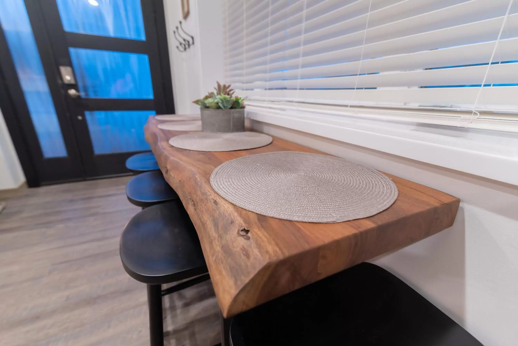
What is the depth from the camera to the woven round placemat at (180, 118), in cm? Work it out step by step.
Opposite edges: (154, 117), (200, 117)
Physical size across the view ≈ 35.3 cm
Size in the image = 200 - 154 = 46 px
Focal length ≈ 210 px
Distance = focal length · physical size / size in the image = 210 · 35.3 / 46 = 161.2 cm
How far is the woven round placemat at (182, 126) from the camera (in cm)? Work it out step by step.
Opposite edges: (157, 125), (201, 125)
Physical size across the view ≈ 25.2 cm
Size in the image = 201 - 157 = 44 px
Distance = focal length · physical size / size in the image = 210 · 25.2 / 44 = 120.3 cm
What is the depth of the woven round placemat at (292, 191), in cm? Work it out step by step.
Opposite edges: (211, 176), (397, 198)
Physical size across the view ≈ 39.8 cm
Size in the image = √((397 - 211)² + (198 - 176)²) = 187 px
Distance = focal length · physical size / size in the image = 210 · 39.8 / 187 = 44.7 cm
